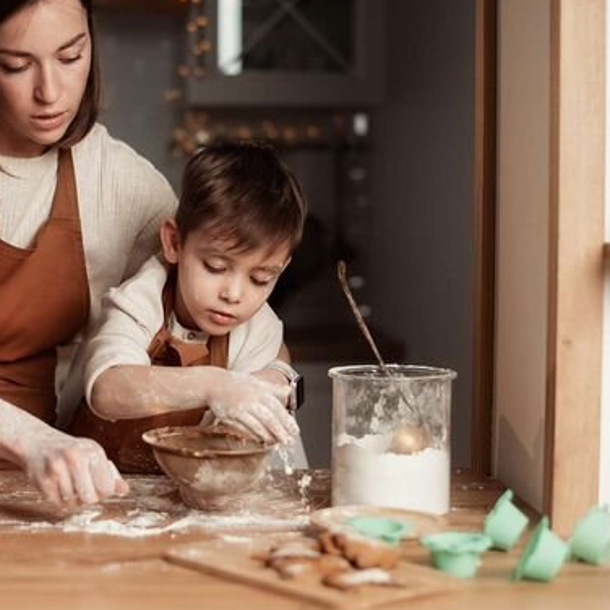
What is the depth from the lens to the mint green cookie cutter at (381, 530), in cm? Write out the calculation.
Opposite edges: (349, 520), (406, 535)
Real size parallel to the image plane ≈ 6.4 cm
Size in pixels = √((406 - 349)² + (535 - 520)²) = 59 px
Focal length ≈ 1280 px
Depth = focal length · real size / size in pixels = 1280 · 6.4 / 59 = 138.8 cm
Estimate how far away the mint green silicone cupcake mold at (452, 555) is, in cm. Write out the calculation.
Opposite edges: (421, 543), (491, 543)
Real size parallel to the image plane ≈ 7.1 cm
Size in pixels = 491 - 421 = 70 px
Depth = focal length · real size / size in pixels = 1280 · 7.1 / 70 = 129.8 cm
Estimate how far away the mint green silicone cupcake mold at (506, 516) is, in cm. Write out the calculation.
Opposite edges: (508, 489), (502, 551)
Real size parallel to the image plane ≈ 6.6 cm
Size in pixels = √((508 - 502)² + (551 - 489)²) = 62 px
Depth = focal length · real size / size in pixels = 1280 · 6.6 / 62 = 136.3 cm
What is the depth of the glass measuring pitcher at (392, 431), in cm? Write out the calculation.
Opposite edges: (392, 364), (392, 509)
Real size parallel to the image plane ≈ 17.3 cm
Size in pixels = 509 - 364 = 145 px
Depth = focal length · real size / size in pixels = 1280 · 17.3 / 145 = 152.7 cm
